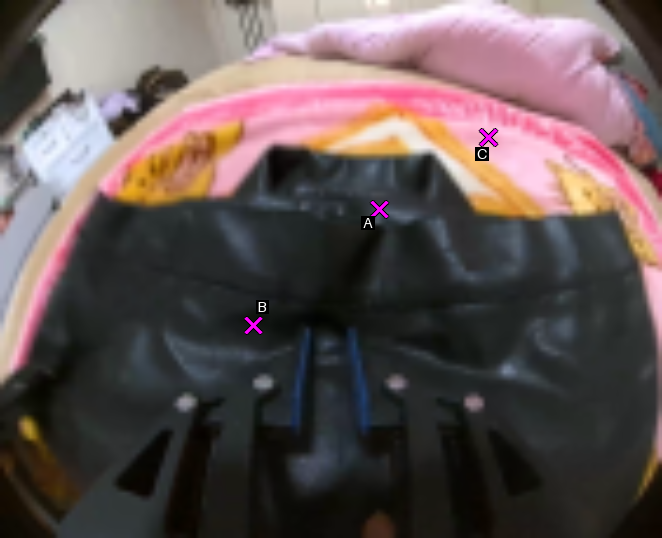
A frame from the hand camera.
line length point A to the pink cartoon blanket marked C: 24.4cm
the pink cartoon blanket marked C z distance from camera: 23.9cm
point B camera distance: 11.4cm
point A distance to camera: 13.3cm
